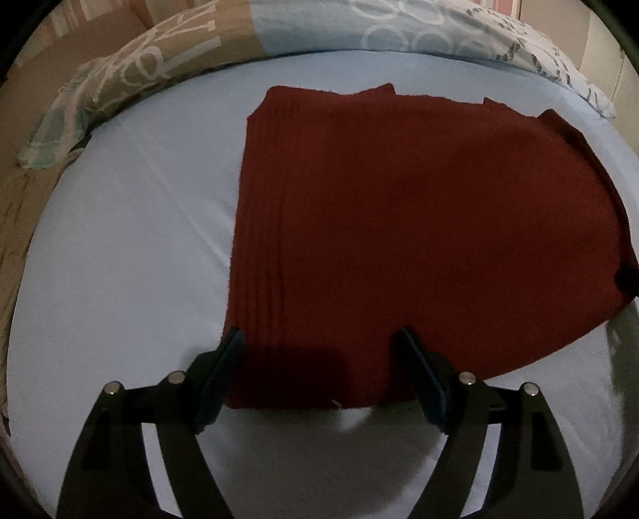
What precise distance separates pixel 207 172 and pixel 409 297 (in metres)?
0.204

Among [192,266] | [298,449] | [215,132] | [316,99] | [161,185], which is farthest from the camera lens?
[215,132]

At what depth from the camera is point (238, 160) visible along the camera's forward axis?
0.207 m

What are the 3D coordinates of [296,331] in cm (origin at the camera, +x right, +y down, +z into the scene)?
(-1.1, 3.4, 11.7)

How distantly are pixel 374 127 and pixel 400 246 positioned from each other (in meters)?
0.105

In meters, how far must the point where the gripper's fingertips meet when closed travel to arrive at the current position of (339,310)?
0.018

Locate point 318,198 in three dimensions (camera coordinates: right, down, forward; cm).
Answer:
(-0.1, -3.9, 14.4)

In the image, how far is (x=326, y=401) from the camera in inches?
4.21

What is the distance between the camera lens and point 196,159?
0.722ft

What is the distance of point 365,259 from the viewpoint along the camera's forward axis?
129 mm

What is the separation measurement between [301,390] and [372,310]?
53 mm

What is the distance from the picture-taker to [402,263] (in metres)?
0.127

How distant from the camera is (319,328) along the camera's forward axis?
0.118 metres

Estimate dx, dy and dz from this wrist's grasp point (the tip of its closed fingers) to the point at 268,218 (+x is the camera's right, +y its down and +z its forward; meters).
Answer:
(-0.030, -0.061, 0.011)

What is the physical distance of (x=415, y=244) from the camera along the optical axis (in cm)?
13.0

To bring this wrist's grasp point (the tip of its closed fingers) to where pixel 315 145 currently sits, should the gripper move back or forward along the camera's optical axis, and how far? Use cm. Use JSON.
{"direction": "forward", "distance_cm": 3.2}

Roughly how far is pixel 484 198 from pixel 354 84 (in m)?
0.235

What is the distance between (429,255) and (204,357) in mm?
122

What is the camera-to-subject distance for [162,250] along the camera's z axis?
17.0 centimetres

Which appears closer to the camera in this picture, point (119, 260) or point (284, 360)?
point (284, 360)

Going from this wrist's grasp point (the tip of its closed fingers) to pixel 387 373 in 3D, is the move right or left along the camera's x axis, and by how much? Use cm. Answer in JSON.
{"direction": "right", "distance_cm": 3.4}

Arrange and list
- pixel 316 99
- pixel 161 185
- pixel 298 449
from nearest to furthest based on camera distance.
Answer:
pixel 298 449
pixel 316 99
pixel 161 185

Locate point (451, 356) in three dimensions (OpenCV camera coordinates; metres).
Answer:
(0.068, 0.048, 0.106)

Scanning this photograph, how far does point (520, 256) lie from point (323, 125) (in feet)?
0.564

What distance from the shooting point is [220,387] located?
3.07 inches

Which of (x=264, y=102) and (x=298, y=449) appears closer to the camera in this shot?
(x=298, y=449)

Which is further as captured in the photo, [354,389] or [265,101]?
[265,101]
